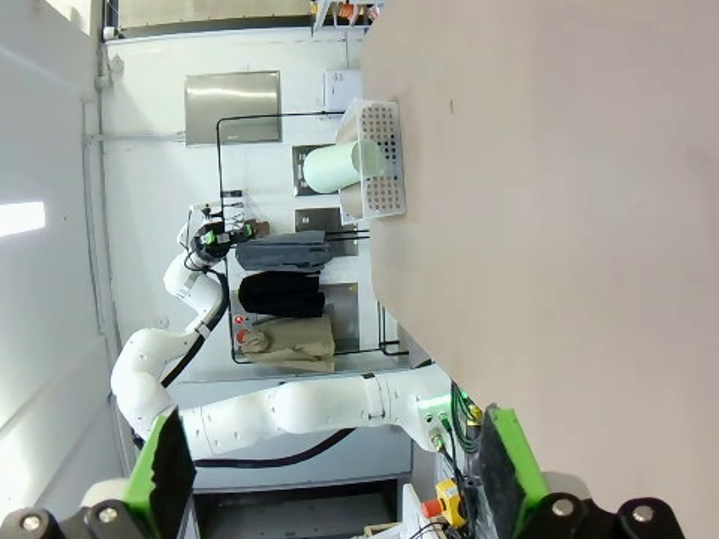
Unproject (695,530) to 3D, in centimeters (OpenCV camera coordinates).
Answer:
(20.3, 15.7, 25.4)

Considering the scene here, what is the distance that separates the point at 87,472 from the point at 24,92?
8.634ft

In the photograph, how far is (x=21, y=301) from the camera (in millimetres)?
2646

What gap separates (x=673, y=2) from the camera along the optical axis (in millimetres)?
247

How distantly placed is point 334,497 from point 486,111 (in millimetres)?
5005

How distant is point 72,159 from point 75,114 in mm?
333

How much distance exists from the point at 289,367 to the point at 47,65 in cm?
281.0

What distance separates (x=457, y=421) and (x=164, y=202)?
11.775 feet

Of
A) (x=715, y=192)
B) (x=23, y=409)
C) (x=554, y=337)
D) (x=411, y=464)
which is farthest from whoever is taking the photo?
(x=411, y=464)

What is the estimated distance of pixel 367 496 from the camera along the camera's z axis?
16.373 feet

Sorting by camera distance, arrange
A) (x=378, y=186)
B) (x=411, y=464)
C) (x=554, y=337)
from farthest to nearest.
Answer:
(x=411, y=464) > (x=378, y=186) > (x=554, y=337)

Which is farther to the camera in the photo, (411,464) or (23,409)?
(411,464)

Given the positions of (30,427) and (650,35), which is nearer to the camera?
(650,35)

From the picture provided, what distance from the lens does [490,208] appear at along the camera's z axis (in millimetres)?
554

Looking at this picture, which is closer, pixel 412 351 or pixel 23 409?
pixel 23 409

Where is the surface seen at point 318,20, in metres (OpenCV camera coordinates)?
(-0.237, -1.521, 3.074)

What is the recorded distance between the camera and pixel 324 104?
162.92 inches

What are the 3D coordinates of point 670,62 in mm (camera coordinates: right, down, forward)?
(181, -117, 262)

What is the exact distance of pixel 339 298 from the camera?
4.427 metres

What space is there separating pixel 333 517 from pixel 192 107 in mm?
3958

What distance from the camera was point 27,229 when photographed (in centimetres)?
273.1

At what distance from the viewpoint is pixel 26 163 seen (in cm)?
266.6

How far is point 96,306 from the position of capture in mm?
3908
